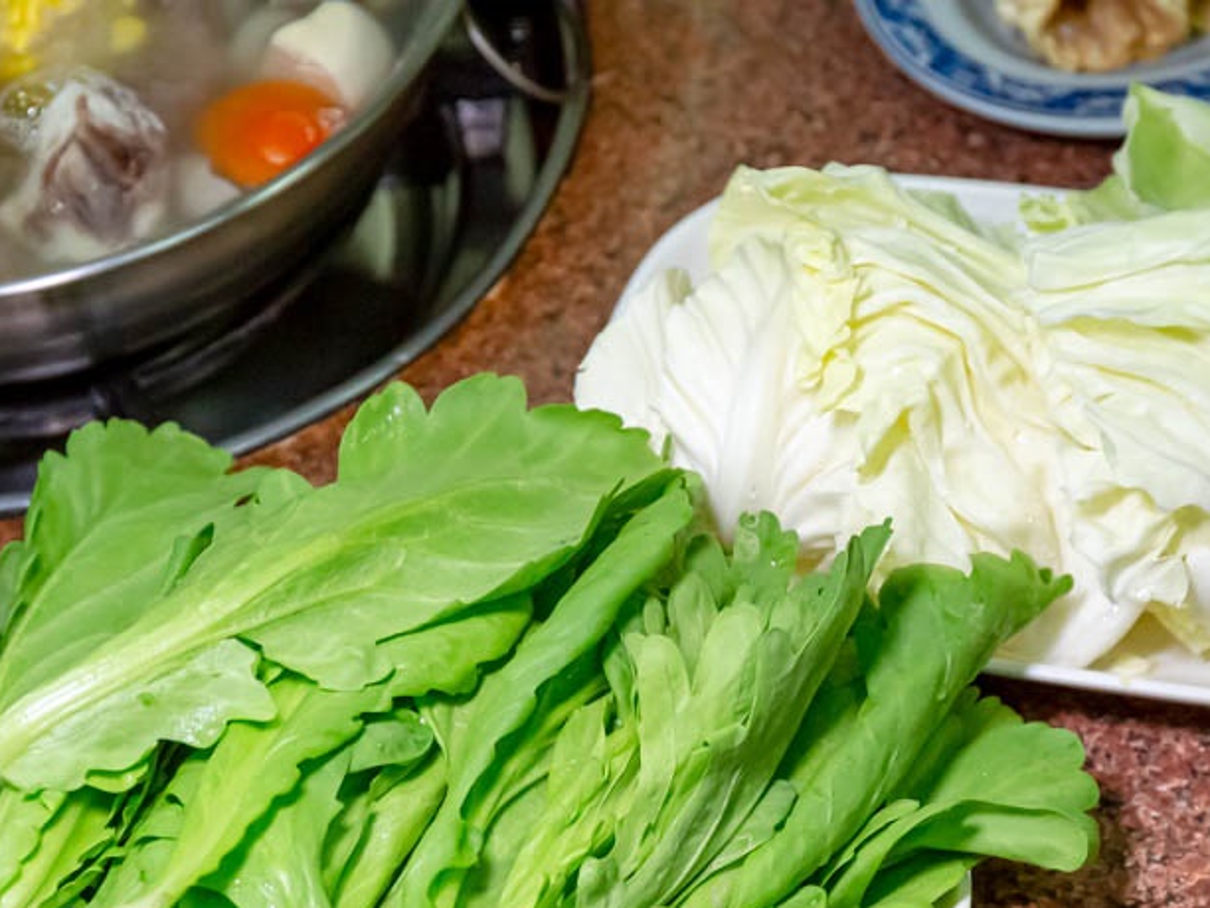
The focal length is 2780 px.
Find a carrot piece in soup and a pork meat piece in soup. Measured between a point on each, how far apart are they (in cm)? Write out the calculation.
Carrot piece in soup: at (267, 129), depth ≈ 69.5 cm
Pork meat piece in soup: at (91, 173), depth ≈ 67.2 cm
Offset in the image plane ≈ 4.2 cm
Depth offset = 69.5 - 67.2 = 2.3 cm
Total distance = sqrt(offset in the image plane^2 + depth offset^2) = sqrt(4.2^2 + 2.3^2) = 4.8 cm
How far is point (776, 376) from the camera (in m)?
0.61
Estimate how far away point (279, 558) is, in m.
0.54
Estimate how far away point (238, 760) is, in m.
0.52
